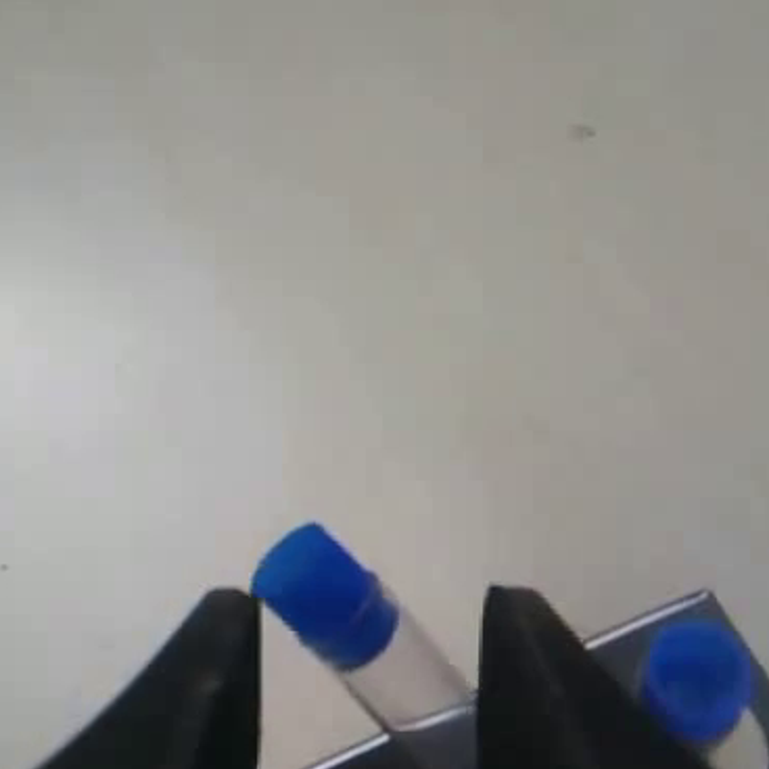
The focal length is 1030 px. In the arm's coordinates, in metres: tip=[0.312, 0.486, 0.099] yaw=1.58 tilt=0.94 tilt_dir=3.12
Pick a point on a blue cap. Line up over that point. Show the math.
Blue cap: at (314, 586)
Going straight down, the gripper lands at: (361, 738)
Offset right in the image ≈ -0.007 m
Offset up in the image ≈ 0.003 m
Image right, in the arm's axes = (cos(yaw), sin(yaw)) = (cos(1.58), sin(1.58)) = (-0.009, 1.000)
Image up, in the arm's axes = (-sin(yaw), cos(yaw)) = (-1.000, -0.009)
Move = offset right × image right + offset up × image up = -0.007 × (-0.009, 1.000) + 0.003 × (-1.000, -0.009) = (-0.003, -0.007) m
Target = tip + move = (0.312, 0.486) + (-0.003, -0.007) = (0.309, 0.479) m
Distance to move = √((-0.003)² + (-0.007)²) = 0.008 m
Lined up already (within 0.02 m)? 0.008 < 0.02, so yes
